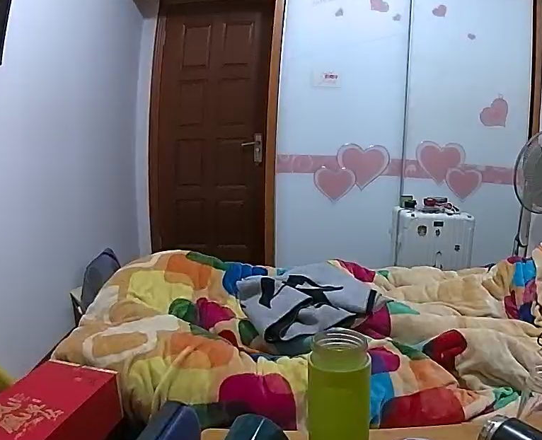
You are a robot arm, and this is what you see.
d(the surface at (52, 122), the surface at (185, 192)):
1.33 meters.
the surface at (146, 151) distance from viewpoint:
3.06 meters.
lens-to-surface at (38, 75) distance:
1.70 meters.
